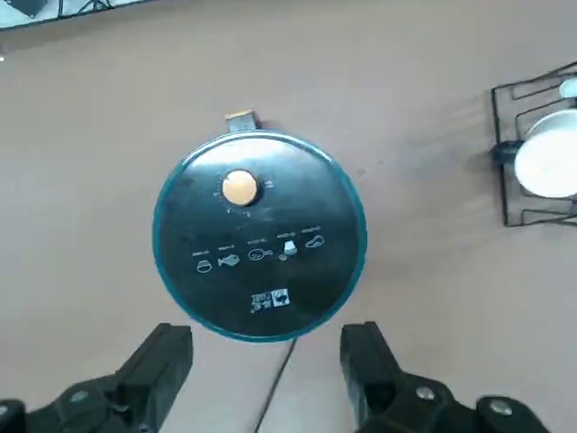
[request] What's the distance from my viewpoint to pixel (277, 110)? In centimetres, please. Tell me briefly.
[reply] It's about 57.5 centimetres away.
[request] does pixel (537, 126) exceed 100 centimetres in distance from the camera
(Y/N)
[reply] N
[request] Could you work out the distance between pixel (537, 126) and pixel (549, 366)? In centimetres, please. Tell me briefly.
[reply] 42.2 centimetres or so.
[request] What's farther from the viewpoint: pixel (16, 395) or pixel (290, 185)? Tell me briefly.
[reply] Probably pixel (16, 395).
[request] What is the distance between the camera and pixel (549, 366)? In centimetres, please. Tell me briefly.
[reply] Estimated at 60.2 centimetres.
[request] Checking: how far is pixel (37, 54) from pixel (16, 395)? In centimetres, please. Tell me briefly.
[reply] Just about 62.8 centimetres.
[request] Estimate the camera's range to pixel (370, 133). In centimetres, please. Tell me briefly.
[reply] Depth: 57.2 centimetres.
